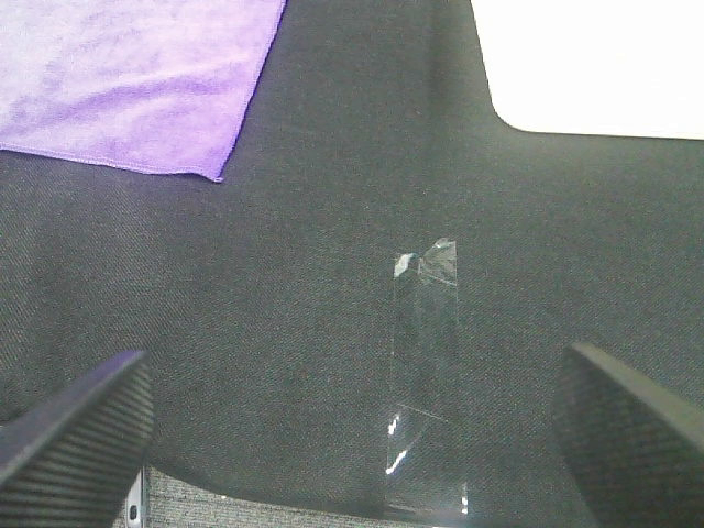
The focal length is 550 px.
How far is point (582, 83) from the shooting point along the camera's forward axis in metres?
0.506

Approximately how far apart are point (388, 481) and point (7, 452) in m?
0.266

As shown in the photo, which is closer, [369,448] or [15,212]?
[369,448]

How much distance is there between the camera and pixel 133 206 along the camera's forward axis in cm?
40.4

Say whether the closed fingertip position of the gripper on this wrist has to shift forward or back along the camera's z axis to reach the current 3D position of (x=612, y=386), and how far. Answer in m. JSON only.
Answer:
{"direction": "back", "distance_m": 0.022}

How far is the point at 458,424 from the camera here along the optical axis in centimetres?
33.2

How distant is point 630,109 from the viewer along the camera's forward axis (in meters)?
0.492

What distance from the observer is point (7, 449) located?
79 millimetres

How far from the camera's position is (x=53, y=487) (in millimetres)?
83

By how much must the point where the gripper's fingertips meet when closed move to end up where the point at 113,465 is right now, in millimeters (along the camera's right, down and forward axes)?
(-44, 9, -18)

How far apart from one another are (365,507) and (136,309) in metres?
0.187

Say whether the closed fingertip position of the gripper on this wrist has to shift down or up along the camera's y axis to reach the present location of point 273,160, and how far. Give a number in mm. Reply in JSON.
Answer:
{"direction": "up", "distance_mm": 99}

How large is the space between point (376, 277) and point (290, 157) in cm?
12.6

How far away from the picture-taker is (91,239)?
38.6cm

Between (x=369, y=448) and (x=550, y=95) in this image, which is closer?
(x=369, y=448)

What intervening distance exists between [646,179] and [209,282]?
1.152ft

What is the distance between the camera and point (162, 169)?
1.391ft

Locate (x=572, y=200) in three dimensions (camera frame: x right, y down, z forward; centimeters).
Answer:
(17.2, -3.5, 43.2)

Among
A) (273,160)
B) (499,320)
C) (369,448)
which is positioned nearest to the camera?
(369,448)

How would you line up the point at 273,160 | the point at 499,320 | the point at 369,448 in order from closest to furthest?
the point at 369,448, the point at 499,320, the point at 273,160

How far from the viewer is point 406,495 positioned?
1.013ft

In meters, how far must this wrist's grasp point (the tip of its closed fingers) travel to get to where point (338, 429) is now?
0.220

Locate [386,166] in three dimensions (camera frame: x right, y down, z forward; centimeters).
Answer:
(2.7, -6.3, 43.9)

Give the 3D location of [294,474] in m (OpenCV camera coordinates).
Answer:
(-0.033, 0.129, 0.311)

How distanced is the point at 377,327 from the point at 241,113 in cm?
22.0

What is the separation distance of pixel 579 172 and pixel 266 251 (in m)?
0.259

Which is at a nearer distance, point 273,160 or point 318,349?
point 318,349
